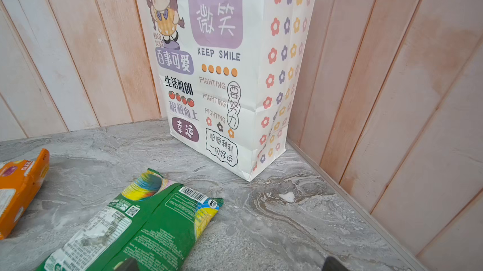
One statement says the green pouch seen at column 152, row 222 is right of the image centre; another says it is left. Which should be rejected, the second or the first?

the first

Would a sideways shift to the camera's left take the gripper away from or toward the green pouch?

toward

